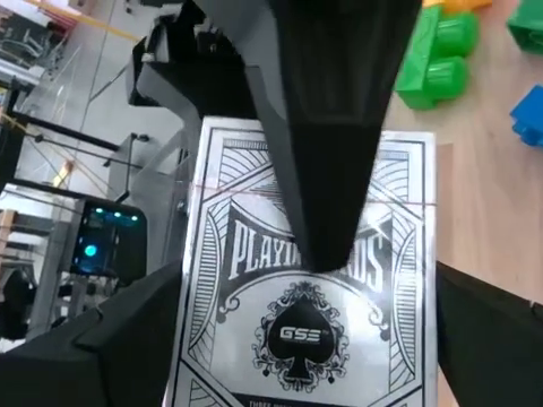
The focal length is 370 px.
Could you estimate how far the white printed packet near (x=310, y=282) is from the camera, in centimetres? Its depth is about 8.7 cm.
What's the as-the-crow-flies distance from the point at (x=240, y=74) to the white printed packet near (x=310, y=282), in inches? Looks like 3.3 in.
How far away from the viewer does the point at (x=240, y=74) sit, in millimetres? I'd say 133 mm.
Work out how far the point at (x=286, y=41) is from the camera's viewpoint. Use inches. 2.8 in, roughly.
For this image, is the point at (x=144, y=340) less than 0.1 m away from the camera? Yes
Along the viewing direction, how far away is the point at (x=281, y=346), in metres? Maybe 0.084 m.
